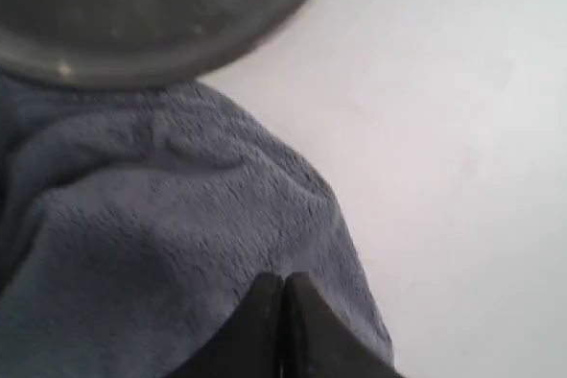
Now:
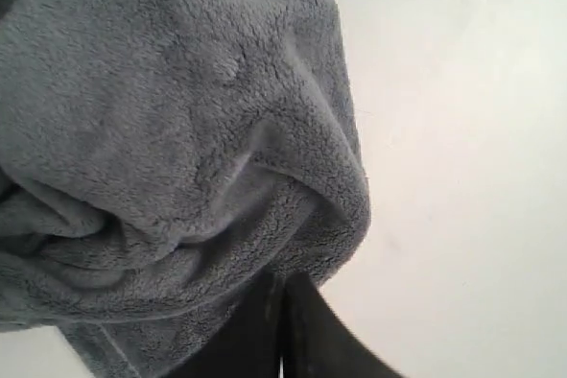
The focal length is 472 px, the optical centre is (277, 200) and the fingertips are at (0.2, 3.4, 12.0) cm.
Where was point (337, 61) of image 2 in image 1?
[340, 243]
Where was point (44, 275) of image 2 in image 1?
out of view
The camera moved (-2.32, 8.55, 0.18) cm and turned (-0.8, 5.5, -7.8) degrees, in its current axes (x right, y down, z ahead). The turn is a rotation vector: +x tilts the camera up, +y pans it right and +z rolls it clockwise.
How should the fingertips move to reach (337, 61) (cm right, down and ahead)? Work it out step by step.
Match in image 1: (340, 243)
Lens distortion: small
Corrected for the turn = (340, 243) rotated by (0.8, -5.5, 7.8) degrees = (289, 241)
Parallax in y = 241 - 61 = 180 px
Pixels from centre = 241 - 200 = 41 px
Depth = (focal length × move down - pixels from centre × move ahead) / parallax = (472 × 8.55 - 41 × 0.18) / 180 = (4035.6 - 7.38) / 180 = 4028.22 / 180 = 22.4 cm
Right of the camera = (x - centre x) × depth / focal length = (337 - 277) × 22.4 / 472 = 2.8 cm
Down from the camera = (y - centre y) × depth / focal length = (61 - 200) × 22.4 / 472 = -6.6 cm
From the fingertips = (right, down, depth) - fingertips = (2.8, -6.6, 22.4) - (0.2, 3.4, 12.0) = (2.6, -10.0, 10.4) cm
Between the fingers? no
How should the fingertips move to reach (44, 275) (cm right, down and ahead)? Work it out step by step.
Match in image 1: out of view, so can't triangulate
Depth ≈ 22.5 cm
Right of the camera = (x - centre x) × depth / focal length = (44 - 277) × 22.5 / 472 = -11.1 cm
Down from the camera = (y - centre y) × depth / focal length = (275 - 200) × 22.5 / 472 = 3.6 cm
From the fingertips = (right, down, depth) - fingertips = (-11.1, 3.6, 22.5) - (0.2, 3.4, 12.0) = (-11.3, 0.2, 10.5) cm
Between the fingers? no
